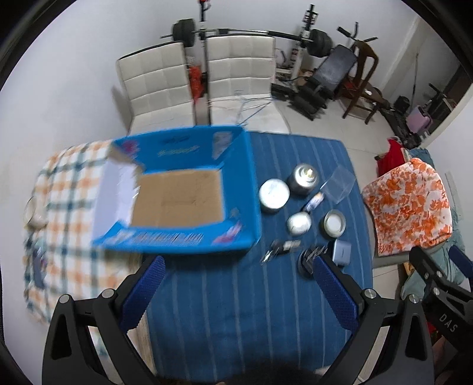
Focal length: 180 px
How broad is the silver tin seen at (303,179), in centimetres? No need to be exact. Reply in plain English.
My estimate is 7 cm.
Please report the distance between the lens and the silver tin seen at (303,179). [centimetres] No need to be exact. Reply in plain English.
I'd estimate 42 cm.
The blue cardboard box — depth, in centimetres? No need to be exact. Reply in plain English.
The camera is 44 cm from the blue cardboard box.
